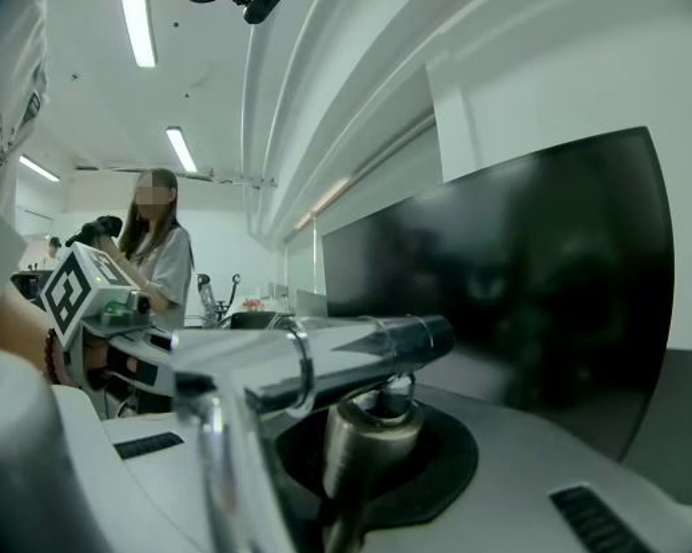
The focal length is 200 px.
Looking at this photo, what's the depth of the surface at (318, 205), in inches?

~72 in

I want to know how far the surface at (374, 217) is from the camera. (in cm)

~34 cm

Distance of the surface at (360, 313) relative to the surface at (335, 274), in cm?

~13 cm

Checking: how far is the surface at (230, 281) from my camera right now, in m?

~3.46 m

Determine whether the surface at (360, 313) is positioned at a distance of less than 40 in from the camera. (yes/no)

Yes

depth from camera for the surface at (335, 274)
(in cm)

~49 cm

